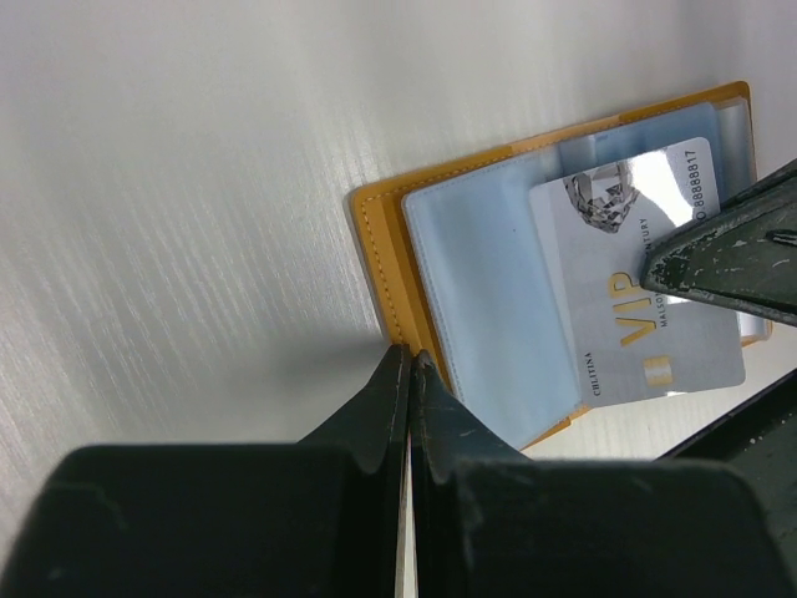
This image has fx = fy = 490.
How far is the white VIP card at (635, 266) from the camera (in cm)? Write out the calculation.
Physical size ≈ 8.0 cm
Edge pixels: (617, 162), (658, 395)
Apparent size = sqrt((658 - 617)^2 + (395 - 162)^2) = 237 px
Distance from the camera = focal length * physical size / apparent size = 490 * 8.0 / 237 = 16.5 cm
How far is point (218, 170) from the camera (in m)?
0.13
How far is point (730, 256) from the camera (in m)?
0.14
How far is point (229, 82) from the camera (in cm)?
12.4
